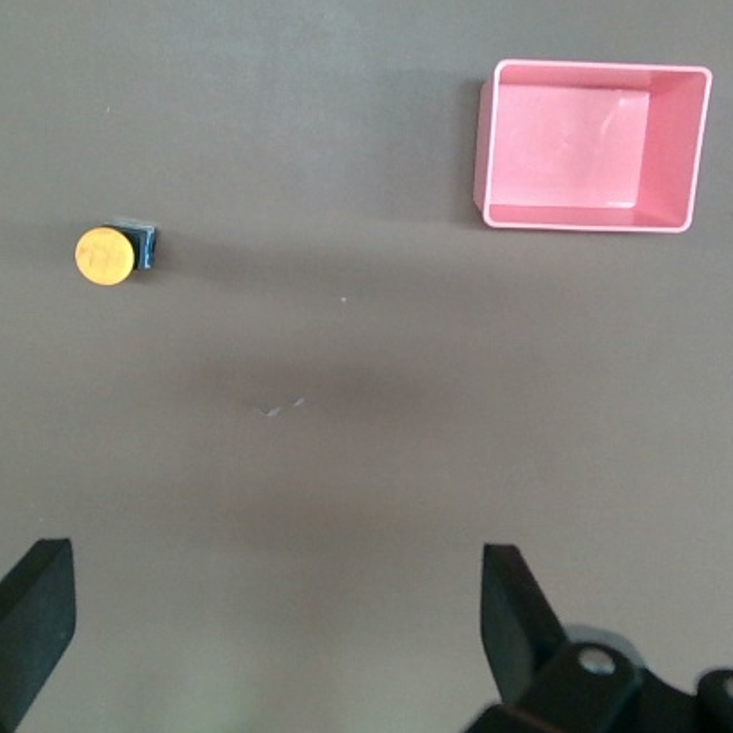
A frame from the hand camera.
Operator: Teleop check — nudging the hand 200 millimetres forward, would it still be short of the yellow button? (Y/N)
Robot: Y.
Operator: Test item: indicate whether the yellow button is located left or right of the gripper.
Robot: left
